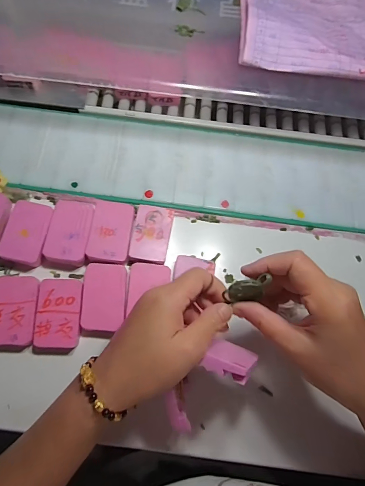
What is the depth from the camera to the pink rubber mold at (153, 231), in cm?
38.7
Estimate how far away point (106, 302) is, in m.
0.356
